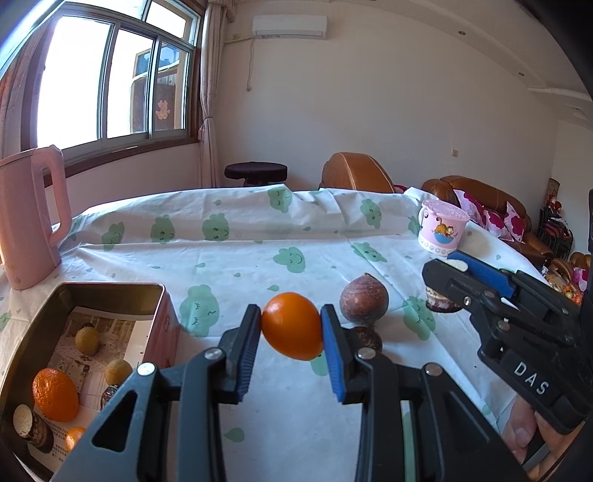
Operator: From the middle of the image, which direction, right or left, should a sideways sweep go so that it reaches the border having never met the pink cartoon cup?
Robot: left
Operator: Suppose the image is mirrored so that its left and right trade places. Is the open tin box at (110, 290) then on the right or left side?
Robot: right
